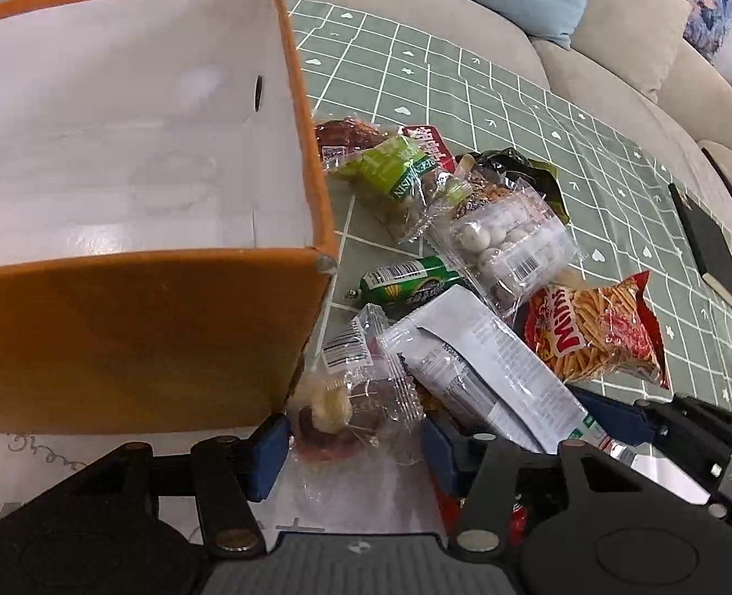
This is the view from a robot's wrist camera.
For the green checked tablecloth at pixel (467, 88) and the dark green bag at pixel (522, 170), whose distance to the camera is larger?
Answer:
The green checked tablecloth.
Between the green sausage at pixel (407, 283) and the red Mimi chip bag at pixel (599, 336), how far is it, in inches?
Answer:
4 in.
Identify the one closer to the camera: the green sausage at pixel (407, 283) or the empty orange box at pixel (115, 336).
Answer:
The empty orange box.
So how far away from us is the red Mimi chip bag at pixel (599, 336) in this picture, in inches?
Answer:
8 in.
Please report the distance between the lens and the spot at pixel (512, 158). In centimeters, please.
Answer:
29 cm.
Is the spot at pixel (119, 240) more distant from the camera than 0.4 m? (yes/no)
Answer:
No.
